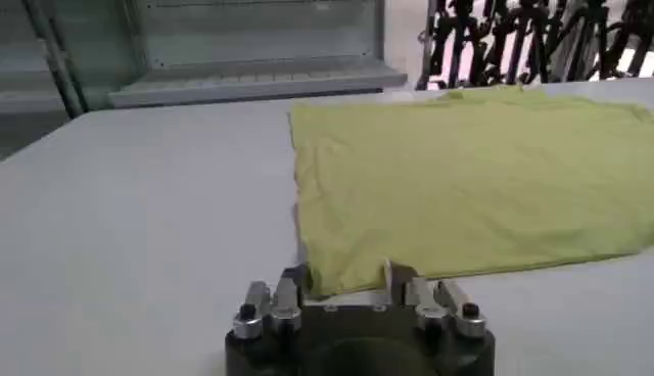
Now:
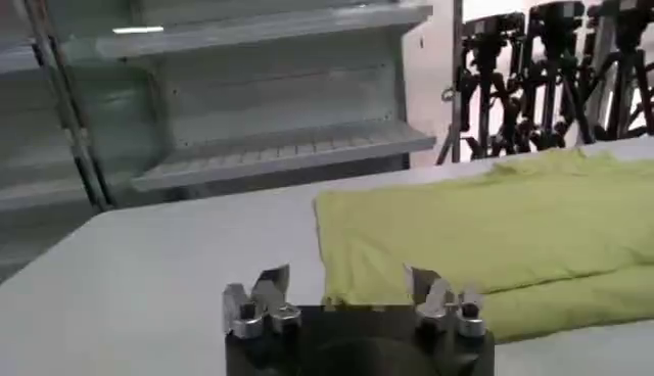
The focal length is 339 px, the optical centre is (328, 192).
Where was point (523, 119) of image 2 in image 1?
[491, 65]
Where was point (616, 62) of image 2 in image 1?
[582, 18]
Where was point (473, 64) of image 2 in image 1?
[451, 6]
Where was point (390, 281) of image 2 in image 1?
[346, 162]
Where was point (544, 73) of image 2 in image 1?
[516, 21]
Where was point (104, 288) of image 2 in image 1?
[110, 161]
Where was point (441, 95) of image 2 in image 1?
[418, 36]
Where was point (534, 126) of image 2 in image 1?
[500, 74]
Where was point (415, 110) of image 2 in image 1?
[392, 50]
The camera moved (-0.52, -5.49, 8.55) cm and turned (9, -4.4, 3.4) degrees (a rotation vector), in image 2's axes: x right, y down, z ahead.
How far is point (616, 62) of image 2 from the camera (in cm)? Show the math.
Same point in image 1: (582, 18)
Lens distortion: small
Without the rotation = (582, 18) rotated by (-9, 4.4, -3.4) degrees = (596, 58)
Parallax in x = 596 - 616 = -20 px
Pixels from centre = 596 - 328 = 268 px
Depth = (focal length · move right - pixels from centre · move ahead) / parallax = (339 · (-0.52) - 268 · 8.55) / (-20) = (-176.28 - 2291.4) / (-20) = -2467.68 / (-20) = 123.4 cm
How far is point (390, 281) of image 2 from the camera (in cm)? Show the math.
Same point in image 1: (346, 162)
Lens distortion: small
Without the rotation = (346, 162) rotated by (-9, 4.4, -3.4) degrees = (372, 214)
Parallax in y = 214 - 281 = -67 px
Pixels from centre = 214 - 192 = 22 px
Depth = (focal length · move down - pixels from centre · move ahead) / parallax = (339 · (-5.49) - 22 · 8.55) / (-67) = (-1861.11 - 188.1) / (-67) = -2049.21 / (-67) = 30.6 cm
